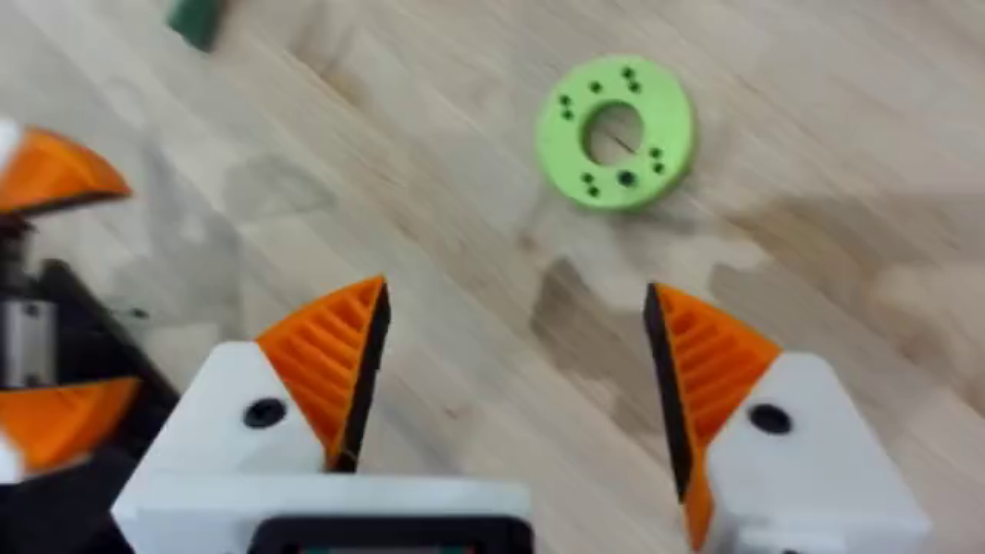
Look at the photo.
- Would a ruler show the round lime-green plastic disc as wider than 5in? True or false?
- false
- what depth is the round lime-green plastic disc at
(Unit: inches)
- approx. 12.6in
